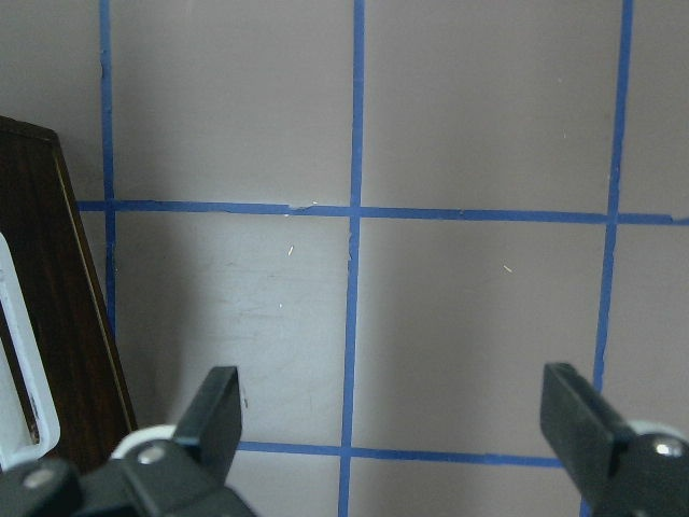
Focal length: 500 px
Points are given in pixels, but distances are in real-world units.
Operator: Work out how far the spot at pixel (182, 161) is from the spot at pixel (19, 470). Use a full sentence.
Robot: The segment joining the spot at pixel (182, 161) and the spot at pixel (19, 470) has a length of 41.5 cm.
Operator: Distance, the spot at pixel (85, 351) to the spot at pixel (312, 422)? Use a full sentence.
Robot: Measured in 3D, the distance from the spot at pixel (85, 351) to the spot at pixel (312, 422) is 21.9 cm.
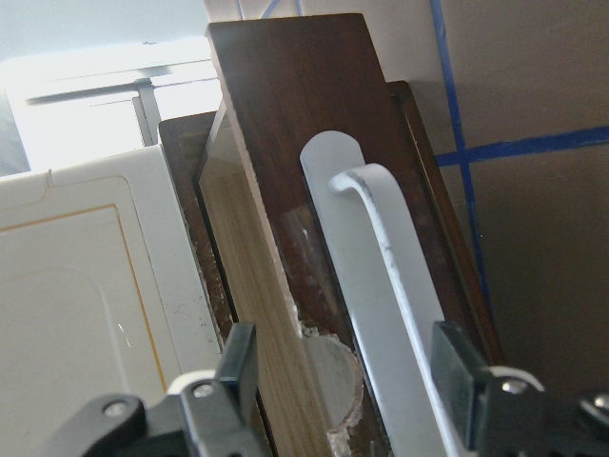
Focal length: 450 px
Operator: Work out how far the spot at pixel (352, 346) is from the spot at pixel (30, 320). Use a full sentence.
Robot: The segment joining the spot at pixel (352, 346) and the spot at pixel (30, 320) has a length of 20.7 cm.
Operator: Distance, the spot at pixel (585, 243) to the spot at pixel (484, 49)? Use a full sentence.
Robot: Measured in 3D, the distance from the spot at pixel (585, 243) to the spot at pixel (484, 49) is 13.7 cm.
